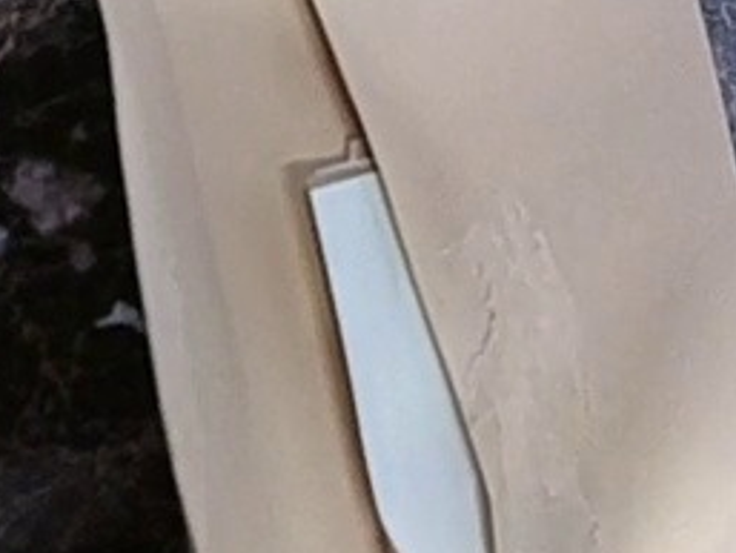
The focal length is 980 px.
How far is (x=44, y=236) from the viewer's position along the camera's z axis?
0.102m

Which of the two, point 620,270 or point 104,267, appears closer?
point 104,267

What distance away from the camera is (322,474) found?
119 mm

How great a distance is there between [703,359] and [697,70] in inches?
2.10

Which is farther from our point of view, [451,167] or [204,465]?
[451,167]

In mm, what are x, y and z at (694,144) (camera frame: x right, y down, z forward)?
(60, -23, 174)

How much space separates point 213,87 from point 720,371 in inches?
4.40

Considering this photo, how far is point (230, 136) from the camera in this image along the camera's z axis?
0.114 meters

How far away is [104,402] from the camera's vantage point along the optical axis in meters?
0.106

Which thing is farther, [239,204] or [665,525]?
[665,525]

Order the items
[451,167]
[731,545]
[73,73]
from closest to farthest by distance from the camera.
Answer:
[73,73]
[451,167]
[731,545]

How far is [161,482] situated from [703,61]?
0.422 ft

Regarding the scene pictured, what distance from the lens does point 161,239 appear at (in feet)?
0.358

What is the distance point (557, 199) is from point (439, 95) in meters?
0.027

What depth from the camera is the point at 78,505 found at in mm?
103

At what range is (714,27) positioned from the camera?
0.606 ft

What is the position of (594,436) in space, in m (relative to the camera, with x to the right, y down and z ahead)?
(0.036, 0.025, 0.151)

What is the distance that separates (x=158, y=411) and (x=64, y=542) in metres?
0.019

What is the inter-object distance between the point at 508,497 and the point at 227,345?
0.166ft

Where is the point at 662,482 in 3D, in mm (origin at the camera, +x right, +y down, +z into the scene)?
(51, 35, 163)

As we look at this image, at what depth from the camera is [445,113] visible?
0.441 feet

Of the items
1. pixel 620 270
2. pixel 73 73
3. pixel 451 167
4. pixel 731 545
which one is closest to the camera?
pixel 73 73

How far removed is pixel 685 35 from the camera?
0.175 m
